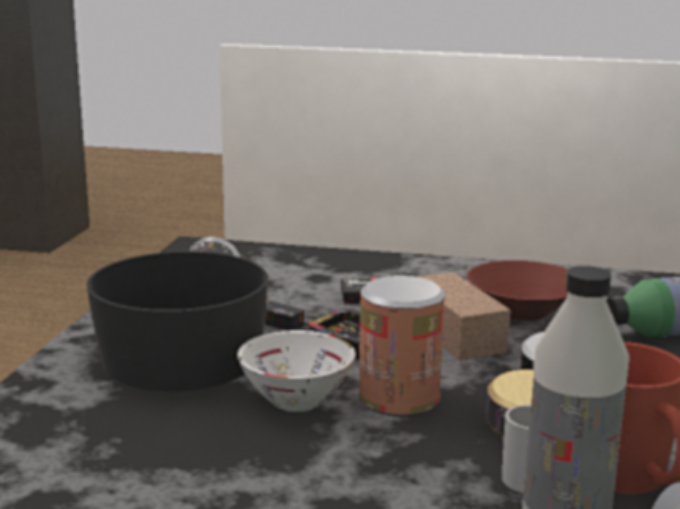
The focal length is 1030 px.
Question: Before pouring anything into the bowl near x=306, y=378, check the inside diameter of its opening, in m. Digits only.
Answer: 0.099

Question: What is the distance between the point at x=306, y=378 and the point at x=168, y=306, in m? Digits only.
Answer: 0.270

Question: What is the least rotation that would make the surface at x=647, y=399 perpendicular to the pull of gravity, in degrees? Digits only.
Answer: 89

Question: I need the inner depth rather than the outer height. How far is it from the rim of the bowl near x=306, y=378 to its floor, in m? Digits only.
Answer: 0.043

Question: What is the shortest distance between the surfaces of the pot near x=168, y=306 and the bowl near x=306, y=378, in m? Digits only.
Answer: 0.016

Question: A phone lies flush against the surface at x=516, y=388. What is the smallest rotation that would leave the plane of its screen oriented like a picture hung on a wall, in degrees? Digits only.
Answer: 90

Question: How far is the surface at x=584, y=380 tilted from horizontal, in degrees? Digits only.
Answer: 90

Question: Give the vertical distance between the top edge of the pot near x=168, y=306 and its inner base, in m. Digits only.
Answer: 0.081

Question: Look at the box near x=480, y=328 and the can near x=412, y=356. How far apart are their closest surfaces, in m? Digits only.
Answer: 0.073

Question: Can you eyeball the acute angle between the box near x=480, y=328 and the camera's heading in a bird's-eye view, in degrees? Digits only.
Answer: 22

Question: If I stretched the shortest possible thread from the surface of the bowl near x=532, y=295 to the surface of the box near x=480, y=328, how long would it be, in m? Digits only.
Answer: 0.011

